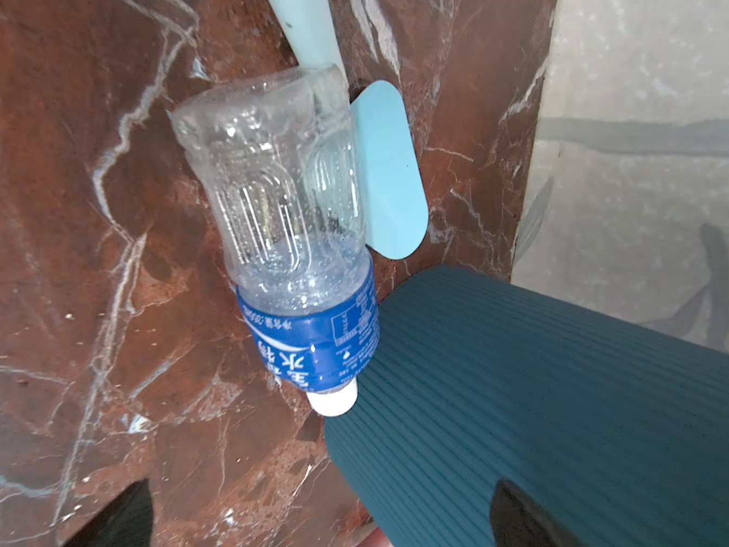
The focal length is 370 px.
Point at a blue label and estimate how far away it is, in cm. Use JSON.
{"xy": [315, 348], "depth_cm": 15.4}
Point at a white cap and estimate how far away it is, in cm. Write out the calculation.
Location: (329, 402)
Edges: (312, 407), (357, 393)
Apparent size = √((357 − 312)² + (407 − 393)²) = 47 px
Real size ≈ 2.7 cm
Distance = focal length × real size / apparent size = 370 × 2.7 / 47 = 21.3 cm
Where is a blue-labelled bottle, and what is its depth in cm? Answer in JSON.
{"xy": [265, 134], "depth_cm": 10.8}
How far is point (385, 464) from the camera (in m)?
0.224
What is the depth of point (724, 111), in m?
0.253
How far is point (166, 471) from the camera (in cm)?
20.5
